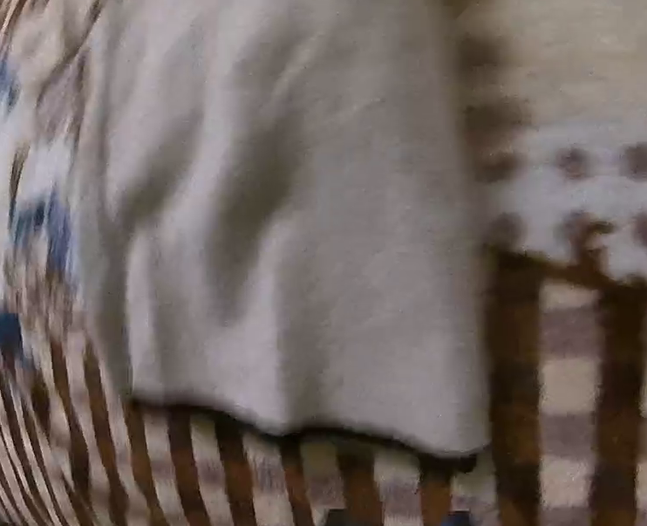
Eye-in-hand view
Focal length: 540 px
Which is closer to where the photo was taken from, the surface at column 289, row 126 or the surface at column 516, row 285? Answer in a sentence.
Weighing the surface at column 289, row 126 against the surface at column 516, row 285 for camera distance, the nearer is the surface at column 516, row 285.
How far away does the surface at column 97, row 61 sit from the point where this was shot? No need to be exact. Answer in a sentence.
The distance between the lens and the surface at column 97, row 61 is 256 millimetres.
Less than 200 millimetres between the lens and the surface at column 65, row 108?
nope
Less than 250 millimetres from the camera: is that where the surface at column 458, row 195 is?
yep
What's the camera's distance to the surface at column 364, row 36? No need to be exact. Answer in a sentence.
The surface at column 364, row 36 has a depth from the camera of 171 millimetres.
